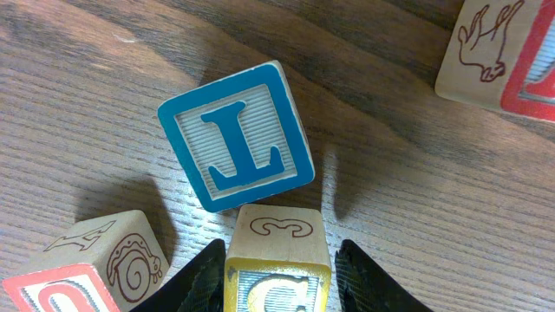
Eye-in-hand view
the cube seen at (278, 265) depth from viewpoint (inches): 3
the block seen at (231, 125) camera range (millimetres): 64
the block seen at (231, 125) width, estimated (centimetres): 3
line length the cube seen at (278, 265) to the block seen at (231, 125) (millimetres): 39
